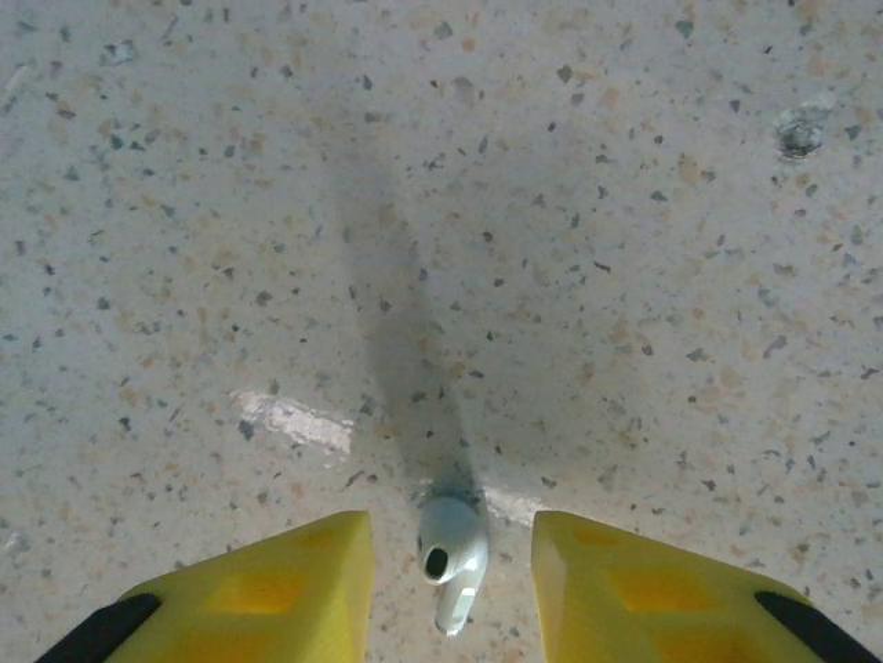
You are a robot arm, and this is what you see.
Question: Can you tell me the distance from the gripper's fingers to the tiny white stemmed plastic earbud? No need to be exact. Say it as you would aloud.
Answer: One centimetre

